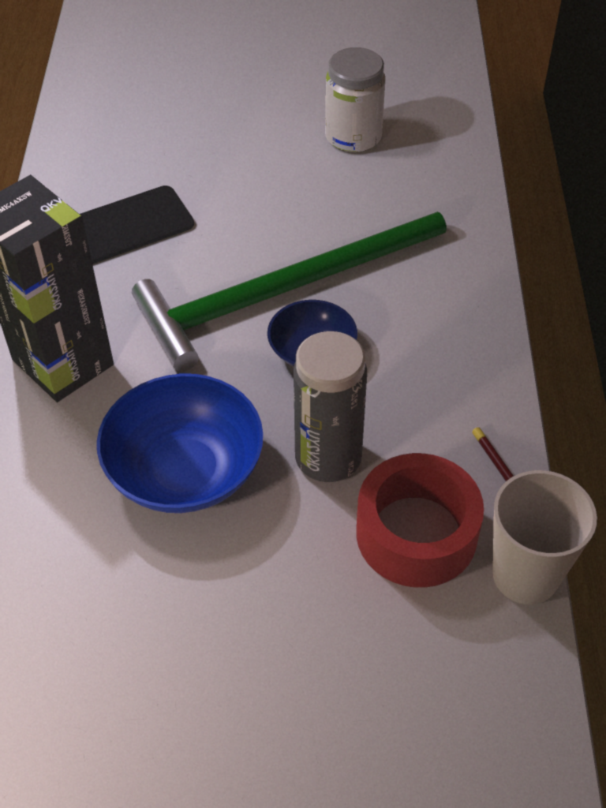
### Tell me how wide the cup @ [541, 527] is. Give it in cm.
7.5 cm.

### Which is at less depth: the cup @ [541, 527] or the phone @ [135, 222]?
The cup.

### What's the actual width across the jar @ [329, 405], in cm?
5.9 cm.

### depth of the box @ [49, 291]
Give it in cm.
96.3 cm.

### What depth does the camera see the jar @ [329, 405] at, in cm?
91.0 cm.

